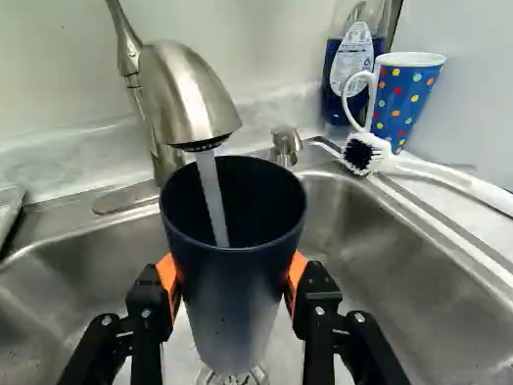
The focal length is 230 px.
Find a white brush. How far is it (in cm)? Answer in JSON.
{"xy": [368, 154], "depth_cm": 33.9}
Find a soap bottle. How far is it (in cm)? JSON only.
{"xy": [356, 38], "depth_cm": 35.8}
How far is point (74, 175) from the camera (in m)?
0.406
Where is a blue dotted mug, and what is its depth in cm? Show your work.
Location: (402, 78)
Opposite edges: (356, 73), (422, 106)
Apparent size = sqrt((422 - 356)**2 + (106 - 73)**2) = 74 px
Real size ~ 10.6 cm
Distance from the camera = focal length * real size / apparent size = 230 * 10.6 / 74 = 32.9 cm
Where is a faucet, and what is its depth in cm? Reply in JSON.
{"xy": [185, 110], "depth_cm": 12.7}
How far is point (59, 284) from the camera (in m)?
0.347
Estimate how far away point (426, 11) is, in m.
0.332
